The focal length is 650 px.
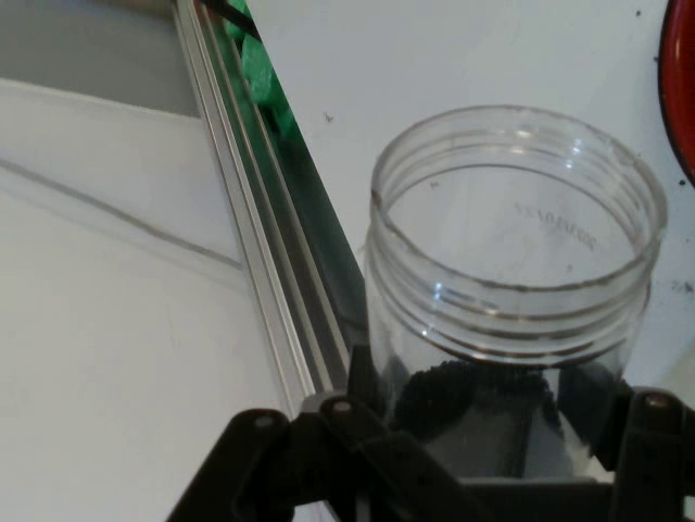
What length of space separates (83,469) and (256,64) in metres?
0.513

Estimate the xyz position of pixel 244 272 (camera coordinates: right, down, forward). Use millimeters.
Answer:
(-112, 12, 709)

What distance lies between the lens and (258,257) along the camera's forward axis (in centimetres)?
67.8

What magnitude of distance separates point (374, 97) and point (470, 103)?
111mm

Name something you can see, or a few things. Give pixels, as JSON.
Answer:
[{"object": "jar", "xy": [510, 272]}]

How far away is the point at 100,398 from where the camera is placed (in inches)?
22.37

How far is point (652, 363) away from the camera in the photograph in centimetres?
29.2

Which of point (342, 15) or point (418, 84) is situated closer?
point (418, 84)

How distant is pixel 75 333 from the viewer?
1.963 feet

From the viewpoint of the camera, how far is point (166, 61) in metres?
0.940

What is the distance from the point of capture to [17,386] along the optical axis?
54.3 cm

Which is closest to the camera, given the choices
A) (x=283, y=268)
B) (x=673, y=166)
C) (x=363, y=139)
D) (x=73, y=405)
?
(x=673, y=166)

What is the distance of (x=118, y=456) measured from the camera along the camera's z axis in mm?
543

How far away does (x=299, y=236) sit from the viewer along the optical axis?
69.5cm

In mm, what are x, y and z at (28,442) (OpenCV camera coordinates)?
(-249, 142, 518)

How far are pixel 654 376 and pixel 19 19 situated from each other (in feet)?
2.814

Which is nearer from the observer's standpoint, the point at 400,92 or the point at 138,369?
the point at 400,92

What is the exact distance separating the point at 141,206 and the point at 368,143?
341 mm
